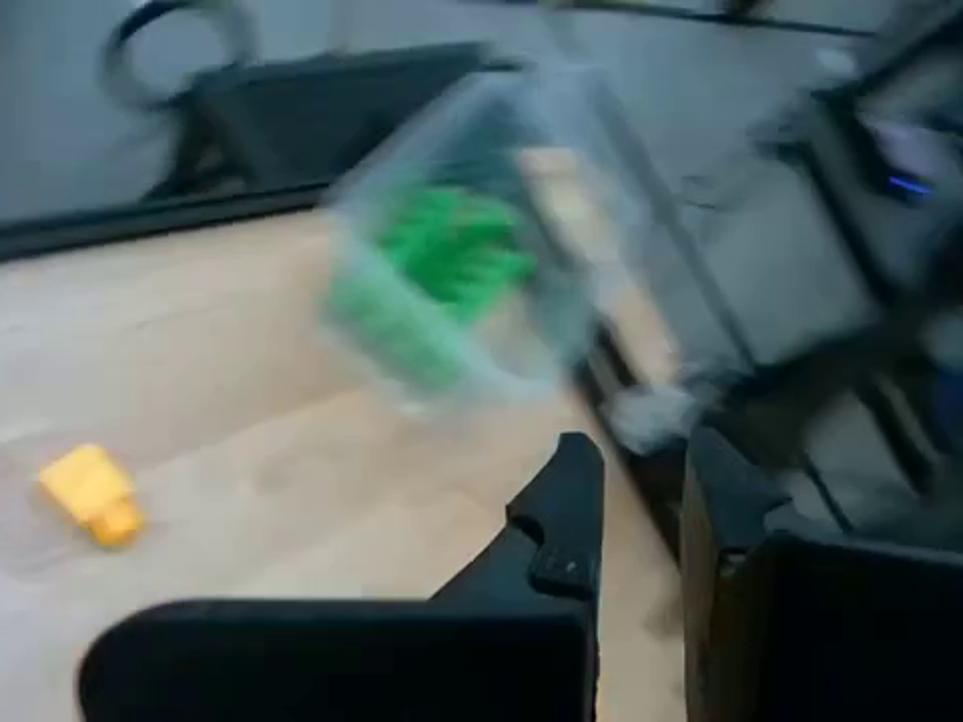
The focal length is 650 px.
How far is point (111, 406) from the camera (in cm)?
41.7
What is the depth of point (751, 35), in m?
3.523
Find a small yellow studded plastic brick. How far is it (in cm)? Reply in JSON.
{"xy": [87, 482], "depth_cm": 36.7}
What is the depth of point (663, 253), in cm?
228.9
